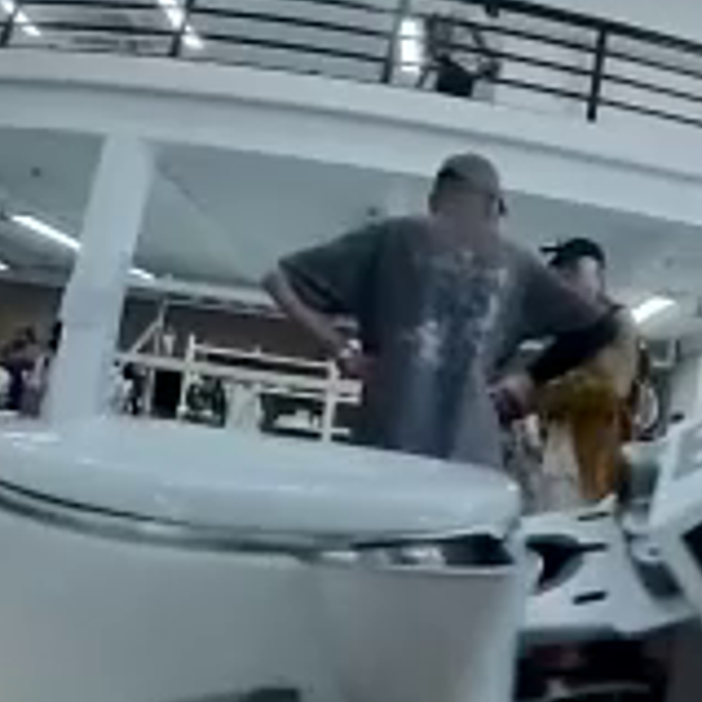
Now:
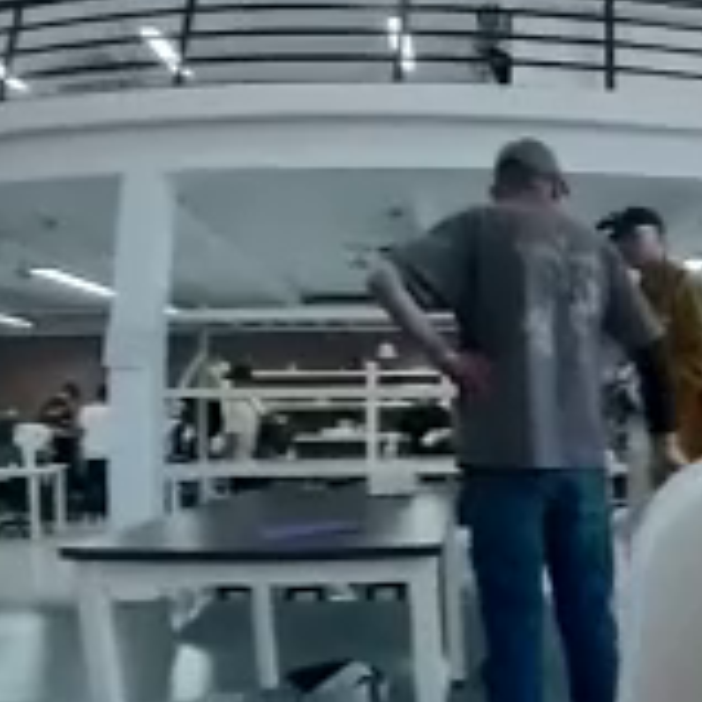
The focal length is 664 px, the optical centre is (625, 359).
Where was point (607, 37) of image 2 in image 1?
[595, 69]
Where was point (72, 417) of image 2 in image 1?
[29, 365]
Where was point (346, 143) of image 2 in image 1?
[323, 137]
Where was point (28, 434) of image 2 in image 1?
out of view
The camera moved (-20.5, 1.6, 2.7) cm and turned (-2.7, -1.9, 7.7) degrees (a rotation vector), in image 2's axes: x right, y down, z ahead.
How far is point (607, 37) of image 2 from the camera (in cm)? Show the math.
Same point in image 1: (595, 69)
Lens distortion: too large to triangulate
Depth by eye: about 407.1 cm
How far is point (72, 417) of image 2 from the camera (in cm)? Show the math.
Same point in image 1: (29, 365)
Lens distortion: too large to triangulate
Depth by eye: about 597.9 cm
